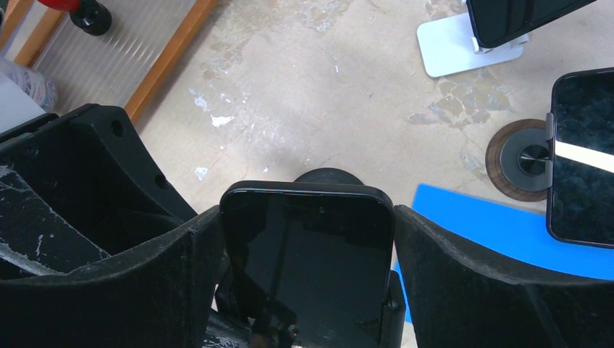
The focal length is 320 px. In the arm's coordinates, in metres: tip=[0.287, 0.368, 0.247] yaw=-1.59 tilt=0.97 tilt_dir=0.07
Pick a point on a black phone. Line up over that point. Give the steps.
Black phone: pixel (581, 193)
Going straight down, the gripper lands at: (309, 211)
Gap right in the image ≈ 0.215 m
Gap up in the image ≈ 0.010 m
Image right, in the arm's axes = (cos(yaw), sin(yaw)) = (cos(-1.59), sin(-1.59)) = (-0.019, -1.000)
Image up, in the arm's axes = (-sin(yaw), cos(yaw)) = (1.000, -0.019)
Move = gap right × image right + gap up × image up = 0.215 × (-0.019, -1.000) + 0.010 × (1.000, -0.019) = (0.006, -0.215) m
Target = tip + move = (0.287, 0.368) + (0.006, -0.215) = (0.293, 0.153) m
Length of the move = √(0.006² + (-0.215)²) = 0.215 m
Already lined up (within 0.02 m)? 0.215 ≥ 0.02, so no
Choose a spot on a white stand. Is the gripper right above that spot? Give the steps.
White stand: pixel (452, 52)
Going straight down, the gripper lands at: (309, 211)
Gap right in the image ≈ 0.138 m
Gap up in the image ≈ 0.176 m
Image right, in the arm's axes = (cos(yaw), sin(yaw)) = (cos(-1.59), sin(-1.59)) = (-0.019, -1.000)
Image up, in the arm's axes = (-sin(yaw), cos(yaw)) = (1.000, -0.019)
Move = gap right × image right + gap up × image up = 0.138 × (-0.019, -1.000) + 0.176 × (1.000, -0.019) = (0.173, -0.141) m
Target = tip + move = (0.287, 0.368) + (0.173, -0.141) = (0.460, 0.227) m
Length of the move = √(0.173² + (-0.141)²) = 0.223 m
Lined up (within 0.02 m)? 0.223 ≥ 0.02, so no
